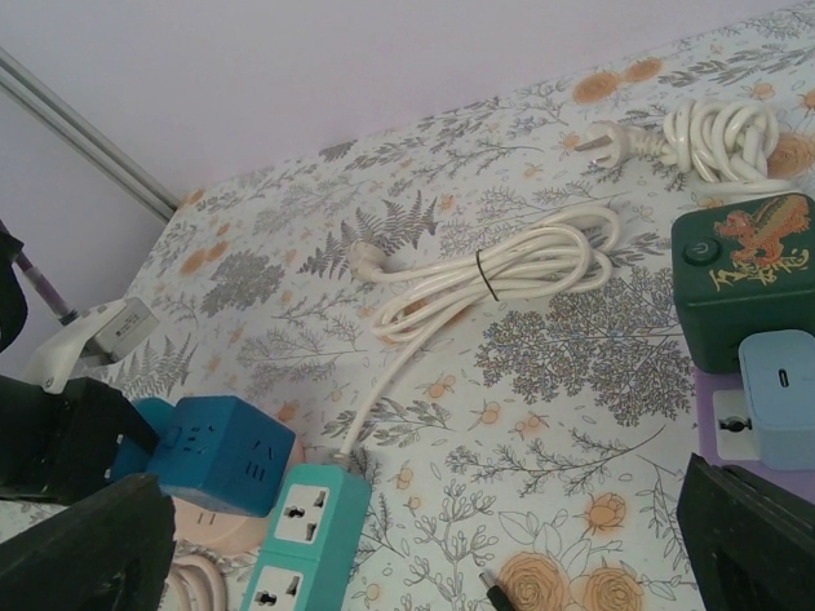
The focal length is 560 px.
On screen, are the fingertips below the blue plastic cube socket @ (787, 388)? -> yes
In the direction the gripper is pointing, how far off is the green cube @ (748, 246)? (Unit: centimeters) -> 14.8 cm
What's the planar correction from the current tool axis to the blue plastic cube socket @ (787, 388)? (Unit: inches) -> right: 5.2 in; down: 1.8 in
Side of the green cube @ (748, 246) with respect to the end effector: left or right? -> right
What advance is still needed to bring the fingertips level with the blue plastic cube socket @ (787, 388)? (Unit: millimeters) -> 106 mm
